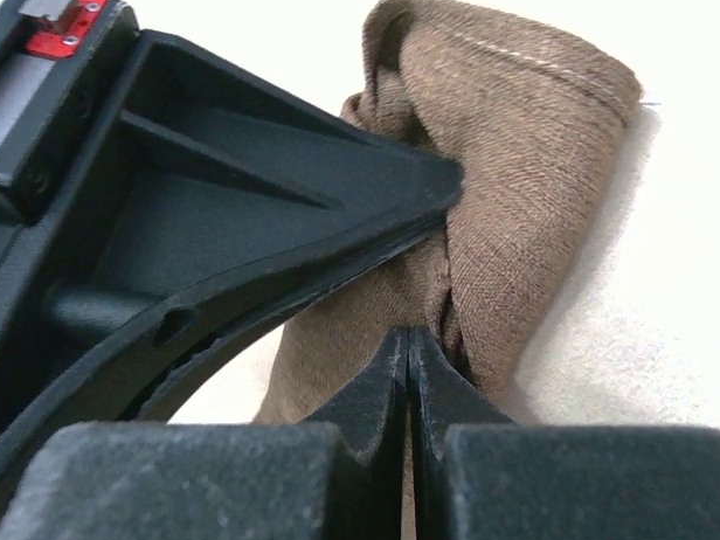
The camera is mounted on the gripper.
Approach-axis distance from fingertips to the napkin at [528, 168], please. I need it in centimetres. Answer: 0.9 centimetres
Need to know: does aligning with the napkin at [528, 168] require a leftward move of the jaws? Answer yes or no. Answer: no
